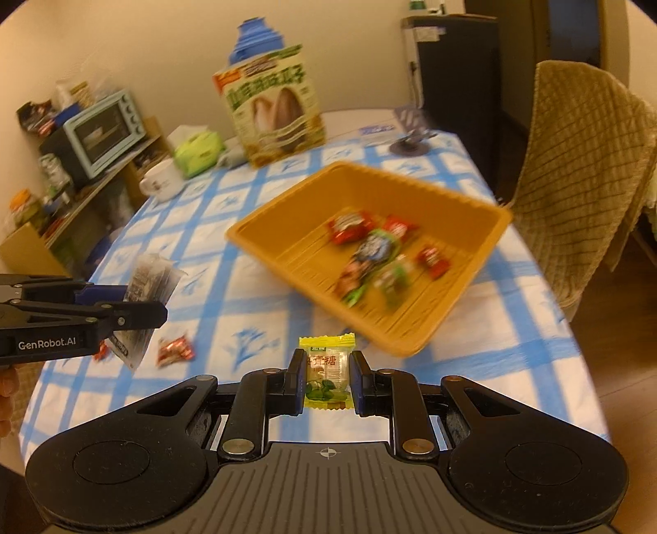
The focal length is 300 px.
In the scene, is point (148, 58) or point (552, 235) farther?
point (148, 58)

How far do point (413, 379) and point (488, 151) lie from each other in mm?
1118

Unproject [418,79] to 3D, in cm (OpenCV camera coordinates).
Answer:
(30.0, -67.1, 81.5)

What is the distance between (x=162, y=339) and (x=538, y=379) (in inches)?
16.84

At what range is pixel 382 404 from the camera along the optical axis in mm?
90

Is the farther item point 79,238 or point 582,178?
point 79,238

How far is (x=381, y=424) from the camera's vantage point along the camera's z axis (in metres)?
0.24

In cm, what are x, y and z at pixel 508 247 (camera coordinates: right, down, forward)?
(22.8, -4.6, 33.8)

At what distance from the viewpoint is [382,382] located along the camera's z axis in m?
0.10

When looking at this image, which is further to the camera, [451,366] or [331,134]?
[331,134]

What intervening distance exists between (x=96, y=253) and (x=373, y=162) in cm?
121.5

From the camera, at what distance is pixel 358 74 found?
3.466 feet

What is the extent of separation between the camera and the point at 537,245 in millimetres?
735

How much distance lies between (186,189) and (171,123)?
35.32 inches

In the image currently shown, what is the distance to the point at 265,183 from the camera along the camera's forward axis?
58.5 cm

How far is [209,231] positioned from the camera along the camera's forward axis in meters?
0.51

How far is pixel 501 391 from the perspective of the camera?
22.8cm

